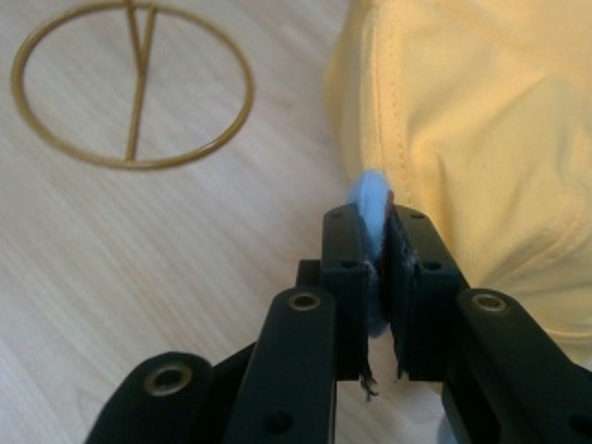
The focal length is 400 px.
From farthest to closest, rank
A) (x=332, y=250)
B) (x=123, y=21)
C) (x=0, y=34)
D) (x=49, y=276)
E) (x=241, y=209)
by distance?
(x=123, y=21) → (x=0, y=34) → (x=241, y=209) → (x=49, y=276) → (x=332, y=250)

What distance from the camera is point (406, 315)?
0.263 ft

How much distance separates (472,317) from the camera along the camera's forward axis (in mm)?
66

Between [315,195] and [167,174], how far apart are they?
10.2cm

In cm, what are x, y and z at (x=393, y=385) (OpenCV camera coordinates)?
(6.0, 10.1, 24.2)

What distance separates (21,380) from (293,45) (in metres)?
0.30

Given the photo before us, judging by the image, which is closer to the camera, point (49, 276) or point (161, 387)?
point (161, 387)

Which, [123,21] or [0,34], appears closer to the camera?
[0,34]

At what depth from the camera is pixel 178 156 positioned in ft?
0.93

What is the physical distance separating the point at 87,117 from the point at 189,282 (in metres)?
0.14

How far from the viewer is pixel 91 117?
0.29 m

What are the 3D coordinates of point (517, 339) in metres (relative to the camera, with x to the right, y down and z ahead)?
(0.034, 0.018, 0.059)

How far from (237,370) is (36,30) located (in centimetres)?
34.3

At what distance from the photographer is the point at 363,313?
0.263 ft

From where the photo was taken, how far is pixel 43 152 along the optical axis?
269 mm

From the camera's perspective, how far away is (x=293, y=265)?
0.27m

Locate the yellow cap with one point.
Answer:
(515,139)

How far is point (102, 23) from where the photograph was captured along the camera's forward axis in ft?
1.06
